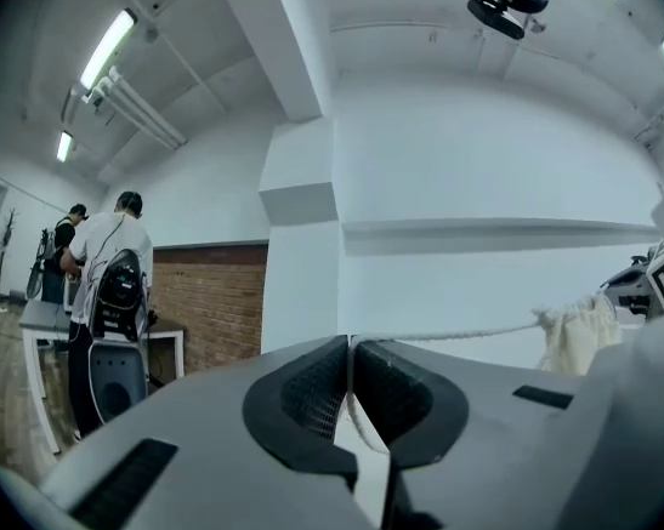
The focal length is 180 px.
Looking at pixel (204,357) and pixel (327,204), the one further back is pixel (204,357).
The estimated depth of pixel (251,184) from the camera is 126 centimeters.
Between pixel (251,180) and pixel (239,92), the one closer to the camera is pixel (251,180).
The depth of pixel (367,244) is 109 centimeters.
